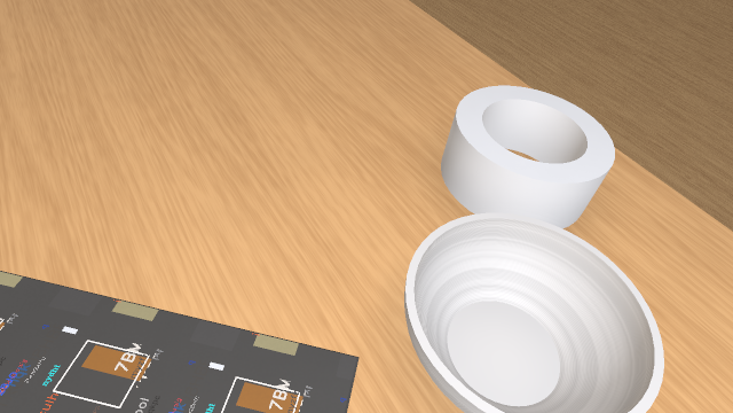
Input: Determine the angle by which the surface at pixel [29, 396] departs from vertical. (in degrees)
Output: roughly 90 deg
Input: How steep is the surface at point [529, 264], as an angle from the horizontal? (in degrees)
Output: roughly 56 deg
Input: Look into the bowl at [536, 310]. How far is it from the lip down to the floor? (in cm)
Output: roughly 4.4 centimeters
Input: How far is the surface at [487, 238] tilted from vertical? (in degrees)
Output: roughly 20 deg
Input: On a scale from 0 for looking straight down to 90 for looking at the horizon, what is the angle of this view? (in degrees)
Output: roughly 45 deg
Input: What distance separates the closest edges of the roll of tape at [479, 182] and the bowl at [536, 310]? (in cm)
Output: roughly 3.7 centimeters
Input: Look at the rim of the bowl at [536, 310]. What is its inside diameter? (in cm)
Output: roughly 11.7 centimeters
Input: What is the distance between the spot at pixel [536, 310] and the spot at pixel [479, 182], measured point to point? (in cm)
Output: roughly 9.3 centimeters
